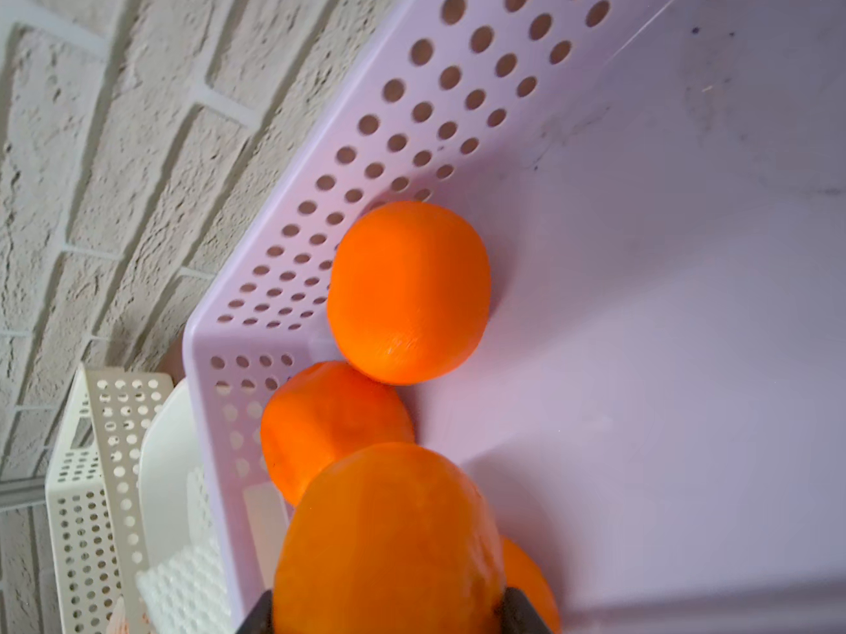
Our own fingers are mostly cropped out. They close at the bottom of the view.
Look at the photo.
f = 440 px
> Does reaching the bare orange near (x=332, y=413) mean moving the hand left or right? Answer in a sentence.
That's left.
> How far in front of the end effector tip, along its axis, is the bare orange near (x=332, y=413) (centimetres)? Tell me briefly.
9.9 cm along the approach axis.
